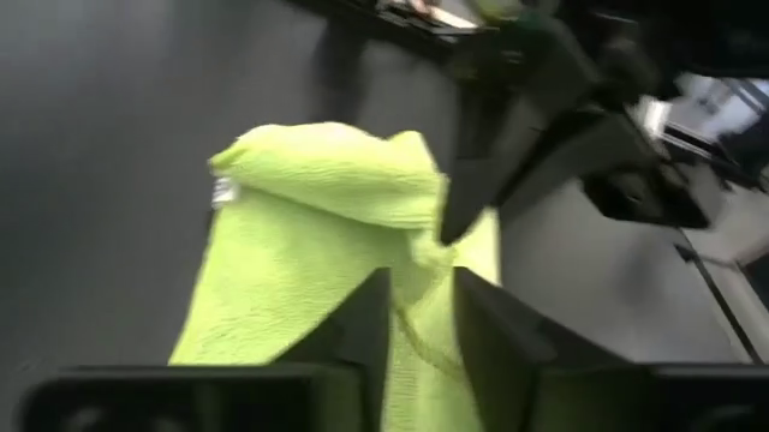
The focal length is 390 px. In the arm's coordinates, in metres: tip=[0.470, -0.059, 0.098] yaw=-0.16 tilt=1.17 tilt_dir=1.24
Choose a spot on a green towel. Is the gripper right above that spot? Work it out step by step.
Green towel: at (303, 184)
Where the gripper would land: (329, 406)
Error right in the image ≈ -0.036 m
Error up in the image ≈ 0.090 m
Image right, in the arm's axes = (cos(yaw), sin(yaw)) = (cos(-0.16), sin(-0.16)) = (0.987, -0.159)
Image up, in the arm's axes = (-sin(yaw), cos(yaw)) = (0.159, 0.987)
Move = error right × image right + error up × image up = -0.036 × (0.987, -0.159) + 0.090 × (0.159, 0.987) = (-0.021, 0.095) m
Goal = tip + move = (0.470, -0.059) + (-0.021, 0.095) = (0.449, 0.036) m
Length of the move = √((-0.021)² + 0.095²) = 0.097 m
Lined up (within 0.02 m)? 0.097 ≥ 0.02, so no
